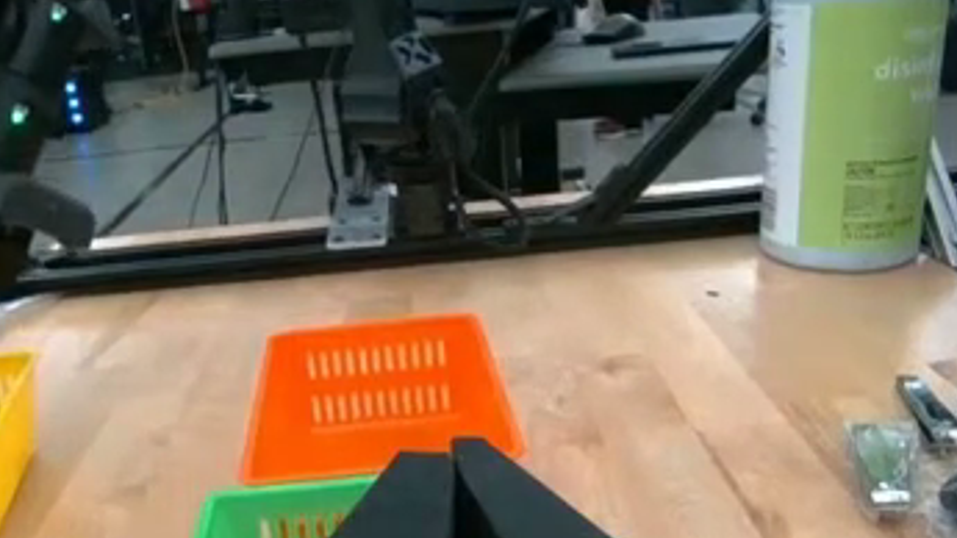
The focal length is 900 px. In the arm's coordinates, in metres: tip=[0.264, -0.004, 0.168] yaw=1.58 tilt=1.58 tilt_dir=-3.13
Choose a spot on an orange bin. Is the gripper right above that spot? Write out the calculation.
Orange bin: at (375, 389)
Going straight down, the gripper lands: below the image
Error right in the image ≈ -0.023 m
Error up in the image ≈ 0.350 m
Image right, in the arm's axes = (cos(yaw), sin(yaw)) = (cos(1.58), sin(1.58)) = (-0.009, 1.000)
Image up, in the arm's axes = (-sin(yaw), cos(yaw)) = (-1.000, -0.009)
Move = error right · image right + error up · image up = -0.023 · (-0.009, 1.000) + 0.350 · (-1.000, -0.009) = (-0.350, -0.026) m
Target = tip + move = (0.264, -0.004) + (-0.350, -0.026) = (-0.086, -0.030) m
Distance to move = √((-0.350)² + (-0.026)²) = 0.351 m
Lined up (within 0.02 m)? 0.351 ≥ 0.02, so no
